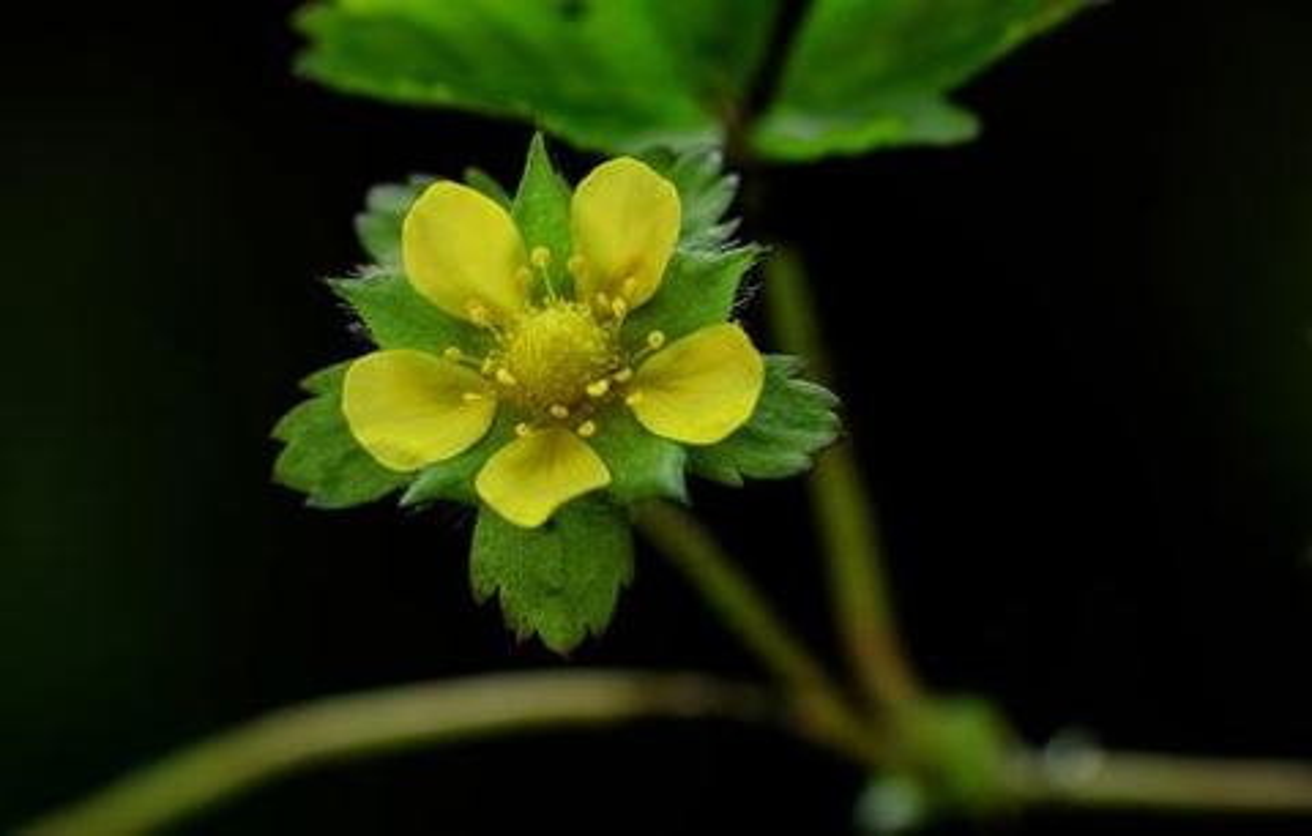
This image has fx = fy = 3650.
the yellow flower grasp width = 17 millimetres
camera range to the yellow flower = 163 millimetres
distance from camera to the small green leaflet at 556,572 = 155 millimetres
